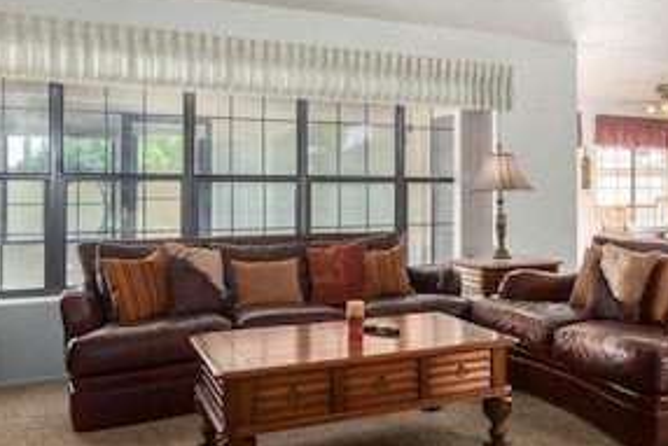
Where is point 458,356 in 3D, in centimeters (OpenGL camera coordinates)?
(56, -58, -306)

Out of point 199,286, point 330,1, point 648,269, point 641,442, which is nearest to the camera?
point 641,442

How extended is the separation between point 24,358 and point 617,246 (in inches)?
145

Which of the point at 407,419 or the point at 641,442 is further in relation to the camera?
the point at 407,419

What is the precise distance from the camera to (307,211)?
5.60 metres

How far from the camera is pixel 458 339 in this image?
3.13 meters

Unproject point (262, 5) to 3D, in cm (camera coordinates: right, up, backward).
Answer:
(-50, 161, -521)

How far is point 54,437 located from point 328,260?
1770 millimetres

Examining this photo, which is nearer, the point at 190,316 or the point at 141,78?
the point at 190,316

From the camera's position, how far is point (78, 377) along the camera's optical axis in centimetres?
366

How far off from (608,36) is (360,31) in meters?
2.24

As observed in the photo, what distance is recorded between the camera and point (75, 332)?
3.92 metres

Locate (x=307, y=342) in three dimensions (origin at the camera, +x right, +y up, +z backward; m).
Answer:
(-0.10, -0.53, -3.21)

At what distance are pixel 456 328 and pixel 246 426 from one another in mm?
1142

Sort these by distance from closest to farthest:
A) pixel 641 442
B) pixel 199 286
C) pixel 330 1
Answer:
pixel 641 442, pixel 199 286, pixel 330 1

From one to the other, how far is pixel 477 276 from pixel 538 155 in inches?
63.1

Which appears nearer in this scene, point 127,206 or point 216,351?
point 216,351

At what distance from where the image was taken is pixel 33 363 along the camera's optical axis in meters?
4.74

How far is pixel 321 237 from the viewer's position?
4.90 meters

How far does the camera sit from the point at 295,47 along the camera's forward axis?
207 inches

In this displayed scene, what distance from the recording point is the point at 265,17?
5.24 metres

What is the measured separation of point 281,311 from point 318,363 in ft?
4.37

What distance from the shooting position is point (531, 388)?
152 inches
